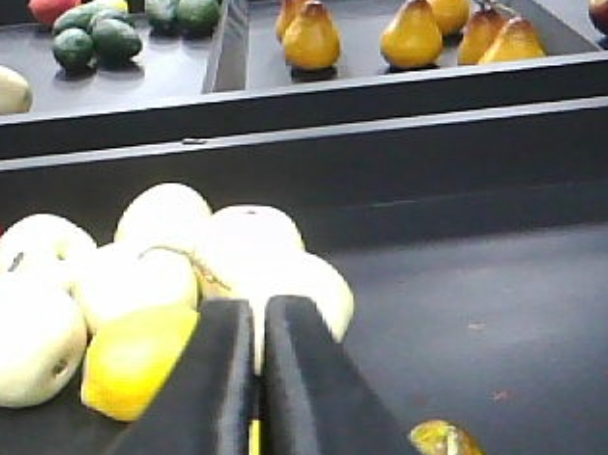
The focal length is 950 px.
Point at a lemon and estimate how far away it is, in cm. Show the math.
Location: (132, 355)
Opposite edges: (100, 411), (158, 309)
Size in the image = √((158 - 100)² + (411 - 309)²) = 117 px
Actual size ≈ 6.7 cm
Depth = focal length · actual size / size in the image = 950 · 6.7 / 117 = 54.4 cm
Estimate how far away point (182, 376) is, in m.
0.096
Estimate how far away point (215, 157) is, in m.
0.817
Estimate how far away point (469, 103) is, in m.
0.927
